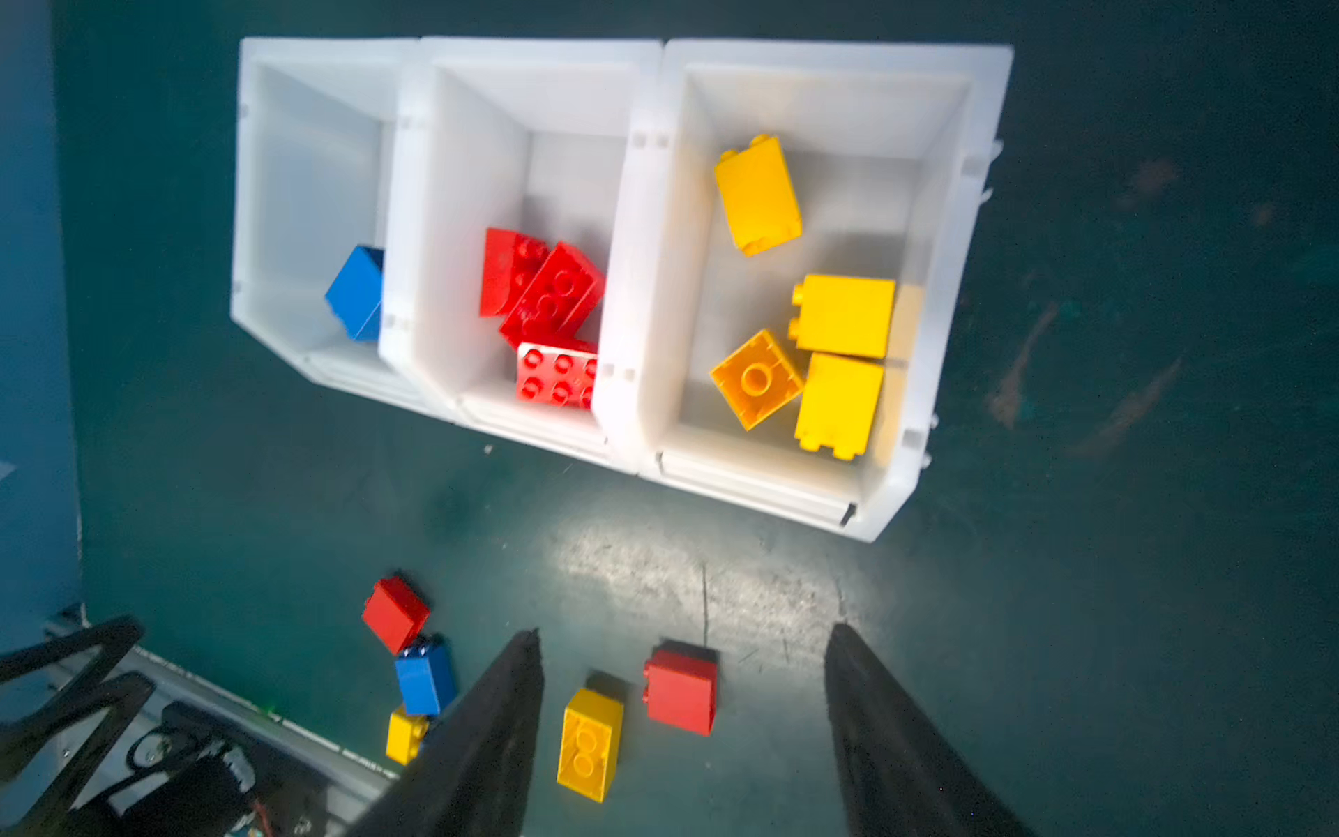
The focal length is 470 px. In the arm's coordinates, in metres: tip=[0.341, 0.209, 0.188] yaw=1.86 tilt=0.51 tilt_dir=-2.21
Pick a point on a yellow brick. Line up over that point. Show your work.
Yellow brick: pixel (750, 172)
Going straight down, the gripper lands at: (756, 487)
Error right in the picture ≈ -0.004 m
Error up in the picture ≈ 0.136 m
Picture right, in the arm's axes = (cos(yaw), sin(yaw)) = (cos(1.86), sin(1.86)) = (-0.285, 0.958)
Picture up, in the arm's axes = (-sin(yaw), cos(yaw)) = (-0.958, -0.285)
Move = error right · picture right + error up · picture up = -0.004 · (-0.285, 0.958) + 0.136 · (-0.958, -0.285) = (-0.129, -0.043) m
Target = tip + move = (0.341, 0.209) + (-0.129, -0.043) = (0.212, 0.166) m
Length of the move = √((-0.129)² + (-0.043)²) = 0.136 m
Lined up already (within 0.02 m)? 0.136 ≥ 0.02, so no
